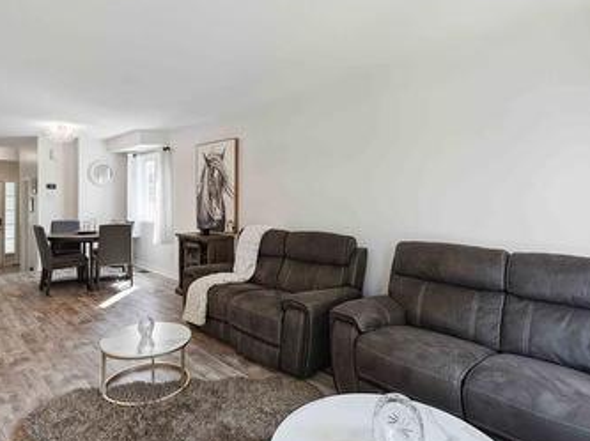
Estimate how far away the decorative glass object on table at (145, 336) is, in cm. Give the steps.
Edges: (146, 316), (145, 352)
Actual size ≈ 24.3 cm
Apparent size = √((146 − 145)² + (352 − 316)²) = 36 px
Focal length ≈ 370 px
Distance = focal length × actual size ÷ apparent size = 370 × 24.3 ÷ 36 = 249.8 cm
